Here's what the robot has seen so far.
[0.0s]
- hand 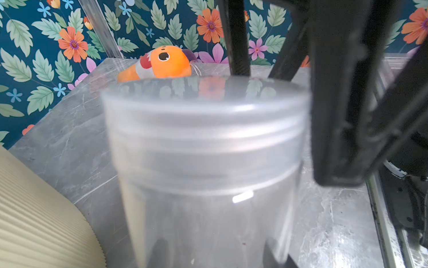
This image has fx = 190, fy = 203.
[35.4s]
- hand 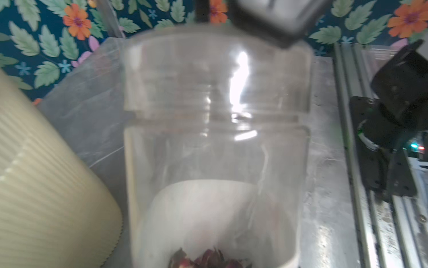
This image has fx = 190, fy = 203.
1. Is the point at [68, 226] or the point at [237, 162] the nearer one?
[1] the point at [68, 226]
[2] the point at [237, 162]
[2]
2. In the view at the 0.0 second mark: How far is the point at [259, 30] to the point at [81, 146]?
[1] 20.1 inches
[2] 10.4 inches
[1]
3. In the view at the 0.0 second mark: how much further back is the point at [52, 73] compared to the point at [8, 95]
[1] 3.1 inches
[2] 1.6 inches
[1]
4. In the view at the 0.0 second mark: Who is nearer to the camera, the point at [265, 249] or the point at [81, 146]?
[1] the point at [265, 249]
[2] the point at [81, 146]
[1]
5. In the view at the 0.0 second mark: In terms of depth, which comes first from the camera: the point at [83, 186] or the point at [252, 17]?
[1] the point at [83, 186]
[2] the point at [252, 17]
[1]
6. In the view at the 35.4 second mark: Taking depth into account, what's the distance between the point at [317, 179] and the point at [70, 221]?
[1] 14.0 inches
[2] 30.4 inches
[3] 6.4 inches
[1]
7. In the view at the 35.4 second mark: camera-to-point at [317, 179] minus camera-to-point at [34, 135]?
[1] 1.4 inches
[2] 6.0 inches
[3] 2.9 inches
[2]
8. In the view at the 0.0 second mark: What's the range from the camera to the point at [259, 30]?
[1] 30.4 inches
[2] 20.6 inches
[2]
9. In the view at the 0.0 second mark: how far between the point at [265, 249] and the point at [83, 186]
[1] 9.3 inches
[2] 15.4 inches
[2]
